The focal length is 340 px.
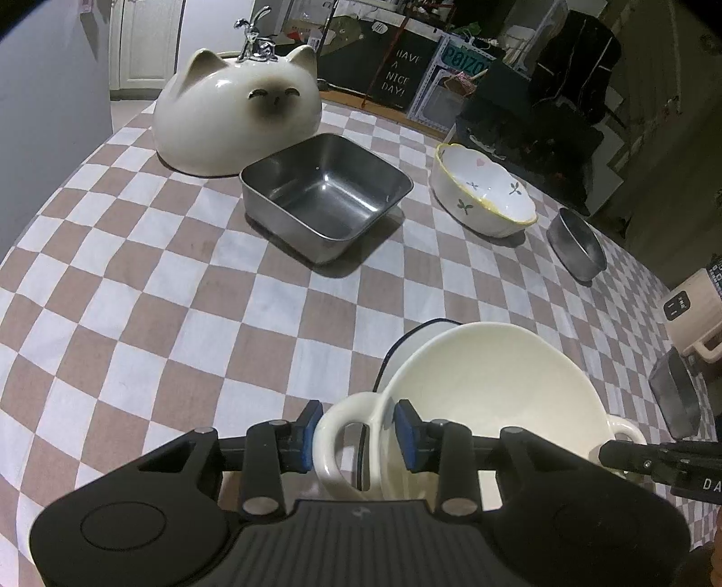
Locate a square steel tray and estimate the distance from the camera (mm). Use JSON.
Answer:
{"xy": [325, 193], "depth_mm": 299}

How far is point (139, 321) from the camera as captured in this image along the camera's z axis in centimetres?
18.1

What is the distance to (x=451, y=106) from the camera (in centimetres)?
154.0

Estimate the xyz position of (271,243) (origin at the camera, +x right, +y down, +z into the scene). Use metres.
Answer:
(-0.068, -0.065, 0.247)

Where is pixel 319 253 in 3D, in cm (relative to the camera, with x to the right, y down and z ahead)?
(-2.9, -5.2, 22.9)

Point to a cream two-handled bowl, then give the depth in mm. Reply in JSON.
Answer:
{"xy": [488, 388], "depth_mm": 197}

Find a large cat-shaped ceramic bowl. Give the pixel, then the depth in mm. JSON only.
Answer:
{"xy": [238, 108], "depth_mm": 218}

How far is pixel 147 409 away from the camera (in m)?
0.159

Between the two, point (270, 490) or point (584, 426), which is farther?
point (584, 426)

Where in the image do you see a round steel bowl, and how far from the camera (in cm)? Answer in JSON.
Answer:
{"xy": [577, 244], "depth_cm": 36.1}

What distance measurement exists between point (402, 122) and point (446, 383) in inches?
76.07

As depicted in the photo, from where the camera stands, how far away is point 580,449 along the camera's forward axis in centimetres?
17.6

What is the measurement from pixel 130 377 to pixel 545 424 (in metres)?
0.264

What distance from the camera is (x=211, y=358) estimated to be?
0.189 m

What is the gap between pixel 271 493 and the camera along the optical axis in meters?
0.064

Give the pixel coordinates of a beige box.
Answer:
[690, 311]

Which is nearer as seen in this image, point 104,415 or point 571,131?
point 104,415

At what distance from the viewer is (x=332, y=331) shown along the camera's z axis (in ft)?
0.744

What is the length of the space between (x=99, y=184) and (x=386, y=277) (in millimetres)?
281

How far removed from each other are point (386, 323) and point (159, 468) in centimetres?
19.2

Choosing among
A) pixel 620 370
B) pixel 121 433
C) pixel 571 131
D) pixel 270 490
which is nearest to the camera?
pixel 270 490

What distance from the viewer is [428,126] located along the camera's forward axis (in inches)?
66.16

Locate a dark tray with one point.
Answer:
(677, 398)
